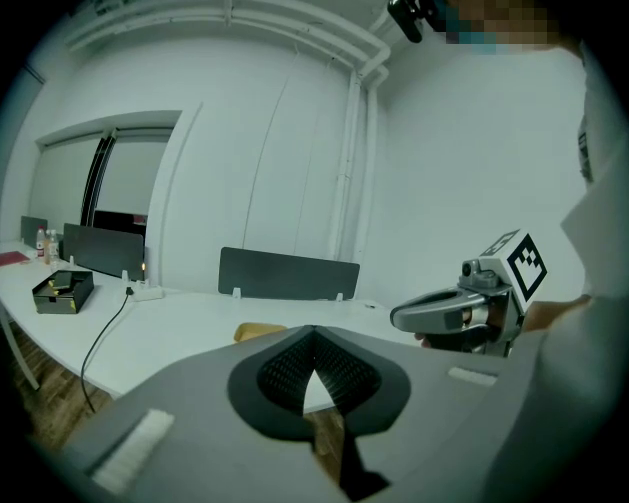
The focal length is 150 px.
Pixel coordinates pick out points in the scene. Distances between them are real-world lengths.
point-to-point distance the point at 228,203–the point at 372,121: 1.313 m
the point at 372,121 depth value: 1.005 m
the point at 246,197 / the point at 345,283 distance: 0.780 m
the point at 377,255 ↔ the point at 364,288 distance: 0.266 m
